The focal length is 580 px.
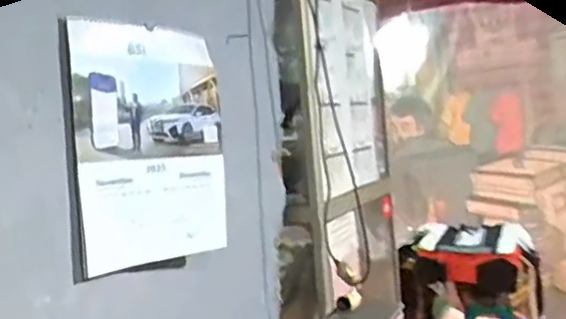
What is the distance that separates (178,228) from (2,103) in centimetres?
37.5

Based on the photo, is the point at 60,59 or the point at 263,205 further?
the point at 263,205

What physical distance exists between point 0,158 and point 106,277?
26.3cm

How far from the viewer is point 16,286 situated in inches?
33.27

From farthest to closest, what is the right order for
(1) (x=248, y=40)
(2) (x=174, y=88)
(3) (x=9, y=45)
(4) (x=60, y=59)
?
(1) (x=248, y=40), (2) (x=174, y=88), (4) (x=60, y=59), (3) (x=9, y=45)

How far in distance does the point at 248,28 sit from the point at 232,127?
25.4cm

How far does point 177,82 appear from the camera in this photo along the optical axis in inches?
42.22

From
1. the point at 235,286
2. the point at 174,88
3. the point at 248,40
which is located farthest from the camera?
the point at 248,40

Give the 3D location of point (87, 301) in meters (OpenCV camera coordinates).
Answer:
(-0.317, 0.230, 0.940)

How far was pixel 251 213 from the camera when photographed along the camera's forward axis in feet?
4.621

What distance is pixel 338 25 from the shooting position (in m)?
1.804

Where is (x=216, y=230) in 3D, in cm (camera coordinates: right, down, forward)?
(-12.8, 13.7, 112.0)

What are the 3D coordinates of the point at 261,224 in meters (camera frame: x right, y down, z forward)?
(-0.053, 0.162, 1.440)

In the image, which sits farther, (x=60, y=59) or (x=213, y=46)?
(x=213, y=46)

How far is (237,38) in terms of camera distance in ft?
4.656

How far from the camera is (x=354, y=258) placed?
5.450 feet

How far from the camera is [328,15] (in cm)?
181.0

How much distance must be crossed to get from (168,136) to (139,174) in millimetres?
94

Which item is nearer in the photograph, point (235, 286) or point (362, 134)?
point (235, 286)

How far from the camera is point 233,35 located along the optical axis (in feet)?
4.652

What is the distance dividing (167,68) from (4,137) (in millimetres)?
322

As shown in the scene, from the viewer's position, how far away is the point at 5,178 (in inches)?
33.00

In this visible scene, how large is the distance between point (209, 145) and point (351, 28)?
2.921ft
